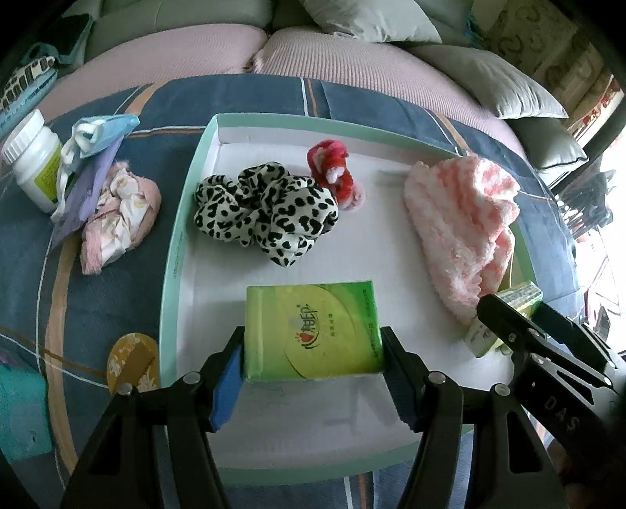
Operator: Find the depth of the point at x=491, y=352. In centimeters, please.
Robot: I'd estimate 14.7cm.
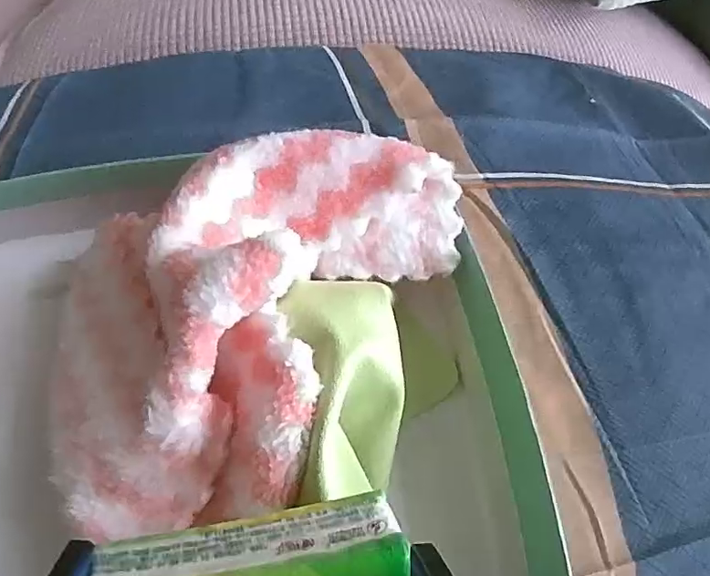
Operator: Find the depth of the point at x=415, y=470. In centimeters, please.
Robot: I'd estimate 15.8cm.
